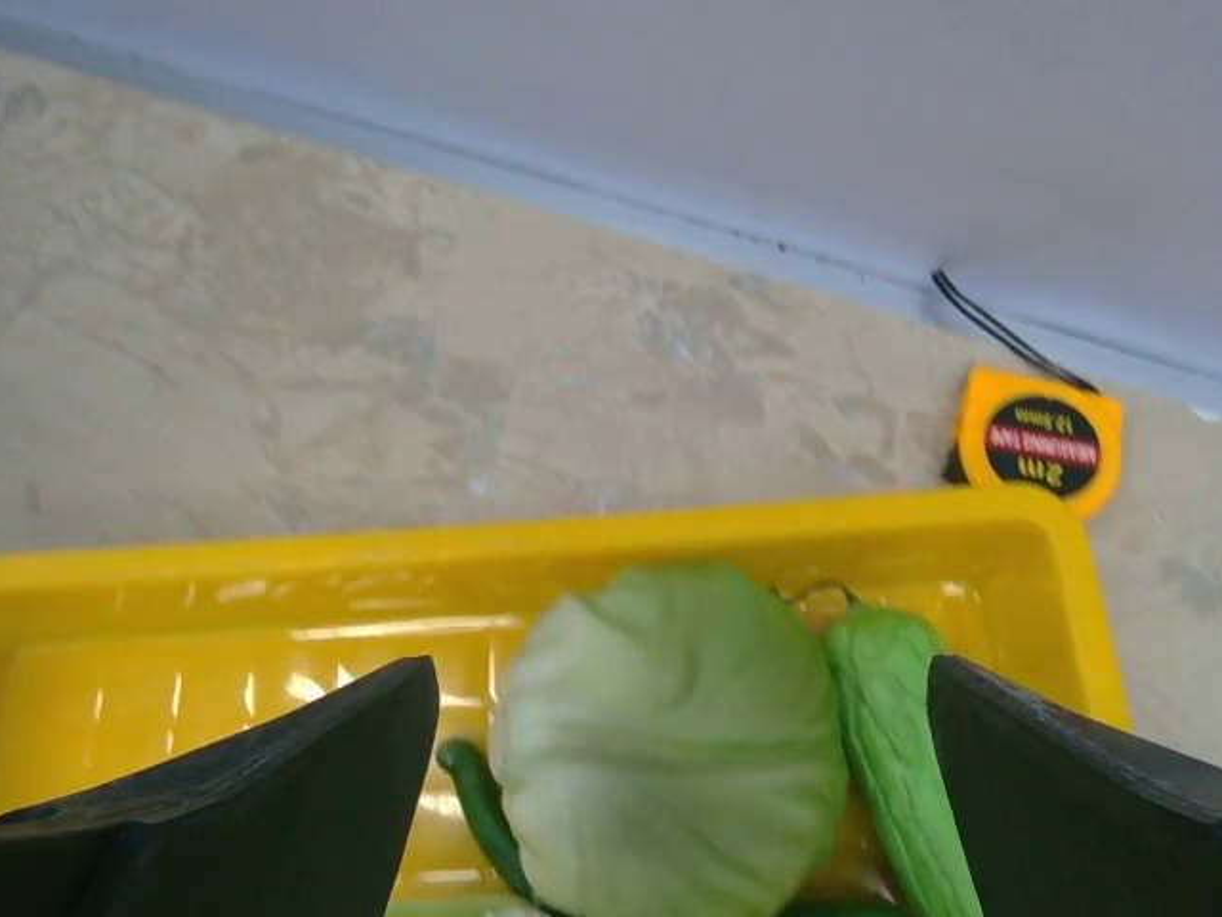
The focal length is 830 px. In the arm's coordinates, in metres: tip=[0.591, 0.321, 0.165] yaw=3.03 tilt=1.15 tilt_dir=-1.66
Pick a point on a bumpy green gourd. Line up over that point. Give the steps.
Bumpy green gourd: at (883, 644)
Going straight down, the gripper lands at: (692, 712)
Error right in the image ≈ 0.055 m
Error up in the image ≈ 0.024 m
Image right, in the arm's axes = (cos(yaw), sin(yaw)) = (cos(3.03), sin(3.03)) = (-0.994, 0.111)
Image up, in the arm's axes = (-sin(yaw), cos(yaw)) = (-0.111, -0.994)
Move = error right × image right + error up × image up = 0.055 × (-0.994, 0.111) + 0.024 × (-0.111, -0.994) = (-0.057, -0.018) m
Goal = tip + move = (0.591, 0.321) + (-0.057, -0.018) = (0.534, 0.303) m
Distance to move = √((-0.057)² + (-0.018)²) = 0.060 m
Lined up already (within 0.02 m)? 0.060 ≥ 0.02, so no
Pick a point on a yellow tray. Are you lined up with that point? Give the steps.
Yellow tray: at (67, 667)
Going straight down, the gripper lands at: (692, 712)
Error right in the image ≈ -0.223 m
Error up in the image ≈ 0.027 m
Image right, in the arm's axes = (cos(yaw), sin(yaw)) = (cos(3.03), sin(3.03)) = (-0.994, 0.111)
Image up, in the arm's axes = (-sin(yaw), cos(yaw)) = (-0.111, -0.994)
Move = error right × image right + error up × image up = -0.223 × (-0.994, 0.111) + 0.027 × (-0.111, -0.994) = (0.219, -0.052) m
Goal = tip + move = (0.591, 0.321) + (0.219, -0.052) = (0.810, 0.269) m
Distance to move = √(0.219² + (-0.052)²) = 0.225 m
Lined up (within 0.02 m)? 0.225 ≥ 0.02, so no
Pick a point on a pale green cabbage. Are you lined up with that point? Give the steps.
Pale green cabbage: at (669, 765)
Going straight down, the gripper lands at: (692, 712)
Error right in the image ≈ -0.005 m
Error up in the image ≈ -0.012 m
Image right, in the arm's axes = (cos(yaw), sin(yaw)) = (cos(3.03), sin(3.03)) = (-0.994, 0.111)
Image up, in the arm's axes = (-sin(yaw), cos(yaw)) = (-0.111, -0.994)
Move = error right × image right + error up × image up = -0.005 × (-0.994, 0.111) + (-0.012) × (-0.111, -0.994) = (0.006, 0.011) m
Goal = tip + move = (0.591, 0.321) + (0.006, 0.011) = (0.597, 0.332) m
Distance to move = √(0.006² + 0.011²) = 0.013 m
Lined up (within 0.02 m)? 0.013 < 0.02, so yes
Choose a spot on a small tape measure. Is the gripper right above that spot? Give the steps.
Small tape measure: at (1039, 425)
Going straight down, the gripper lands at: (692, 712)
Error right in the image ≈ 0.121 m
Error up in the image ≈ 0.104 m
Image right, in the arm's axes = (cos(yaw), sin(yaw)) = (cos(3.03), sin(3.03)) = (-0.994, 0.111)
Image up, in the arm's axes = (-sin(yaw), cos(yaw)) = (-0.111, -0.994)
Move = error right × image right + error up × image up = 0.121 × (-0.994, 0.111) + 0.104 × (-0.111, -0.994) = (-0.132, -0.090) m
Goal = tip + move = (0.591, 0.321) + (-0.132, -0.090) = (0.459, 0.231) m
Distance to move = √((-0.132)² + (-0.090)²) = 0.160 m
Lined up (within 0.02 m)? 0.160 ≥ 0.02, so no
